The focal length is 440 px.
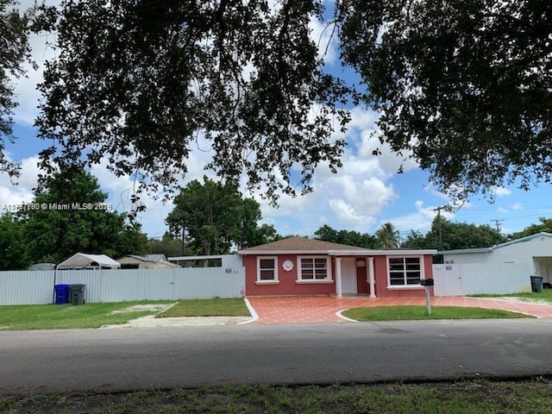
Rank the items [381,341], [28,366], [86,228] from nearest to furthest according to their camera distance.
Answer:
1. [28,366]
2. [381,341]
3. [86,228]

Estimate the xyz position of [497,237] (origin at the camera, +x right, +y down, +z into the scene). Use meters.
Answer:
(26.29, 3.64, 52.28)

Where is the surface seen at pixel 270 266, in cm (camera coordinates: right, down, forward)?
(-30, 322, 2361)

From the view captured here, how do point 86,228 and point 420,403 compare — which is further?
point 86,228

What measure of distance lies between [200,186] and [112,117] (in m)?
36.7

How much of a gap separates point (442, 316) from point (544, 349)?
5.75m

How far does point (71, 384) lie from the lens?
6.30 meters

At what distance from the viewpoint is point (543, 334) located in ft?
35.1

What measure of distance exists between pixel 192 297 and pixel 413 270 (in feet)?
37.2

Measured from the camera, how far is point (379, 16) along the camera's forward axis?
6184 mm

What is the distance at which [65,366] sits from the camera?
294 inches

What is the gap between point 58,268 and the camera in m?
27.0

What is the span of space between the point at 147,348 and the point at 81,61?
6.02 metres

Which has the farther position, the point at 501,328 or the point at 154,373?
the point at 501,328

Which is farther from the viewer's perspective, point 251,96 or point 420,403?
point 251,96

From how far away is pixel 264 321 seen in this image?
14031 millimetres

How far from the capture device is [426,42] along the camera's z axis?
593cm

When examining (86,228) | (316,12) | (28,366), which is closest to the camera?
(316,12)

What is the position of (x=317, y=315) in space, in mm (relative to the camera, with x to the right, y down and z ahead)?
(1492, 3860, 15688)

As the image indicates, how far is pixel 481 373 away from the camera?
673cm

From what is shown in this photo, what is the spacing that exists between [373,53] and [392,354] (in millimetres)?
5350

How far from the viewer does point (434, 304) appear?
1844 cm

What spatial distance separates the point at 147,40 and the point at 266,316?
37.4 ft
